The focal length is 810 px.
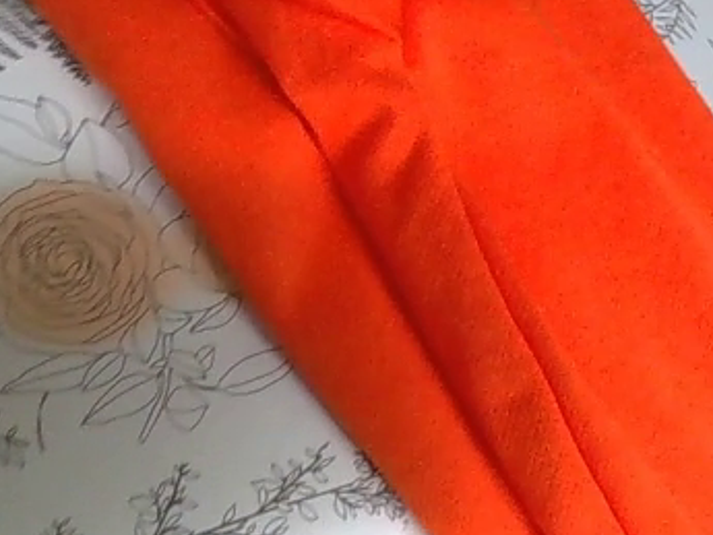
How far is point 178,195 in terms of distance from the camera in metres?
0.195

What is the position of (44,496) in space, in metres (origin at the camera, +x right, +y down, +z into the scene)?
(-0.064, 0.047, 0.166)

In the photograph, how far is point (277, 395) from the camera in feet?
0.619

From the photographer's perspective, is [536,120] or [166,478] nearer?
[166,478]

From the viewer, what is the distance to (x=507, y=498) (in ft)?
0.627

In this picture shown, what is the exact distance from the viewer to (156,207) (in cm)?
19.3

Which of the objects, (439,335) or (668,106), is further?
(668,106)

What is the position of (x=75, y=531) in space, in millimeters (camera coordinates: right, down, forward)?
(-57, 54, 166)

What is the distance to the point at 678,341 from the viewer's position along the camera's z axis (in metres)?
0.223

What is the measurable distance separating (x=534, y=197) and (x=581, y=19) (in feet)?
0.221

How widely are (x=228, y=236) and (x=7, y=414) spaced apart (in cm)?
6.1

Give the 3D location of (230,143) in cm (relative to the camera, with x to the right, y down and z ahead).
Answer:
(-3.0, -2.9, 19.4)

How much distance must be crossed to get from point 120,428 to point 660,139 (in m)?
0.178

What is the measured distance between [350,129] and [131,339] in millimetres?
72

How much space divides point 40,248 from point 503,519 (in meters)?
0.123

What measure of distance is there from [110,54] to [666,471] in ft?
0.577

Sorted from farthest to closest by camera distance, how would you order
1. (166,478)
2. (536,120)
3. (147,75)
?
(536,120) → (147,75) → (166,478)

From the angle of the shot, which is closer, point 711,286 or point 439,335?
point 439,335

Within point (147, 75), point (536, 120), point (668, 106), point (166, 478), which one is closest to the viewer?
point (166, 478)

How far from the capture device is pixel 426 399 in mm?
192

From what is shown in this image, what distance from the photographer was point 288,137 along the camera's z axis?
0.646 ft

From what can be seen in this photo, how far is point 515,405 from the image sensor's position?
19.1cm

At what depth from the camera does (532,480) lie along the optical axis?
19.0 cm
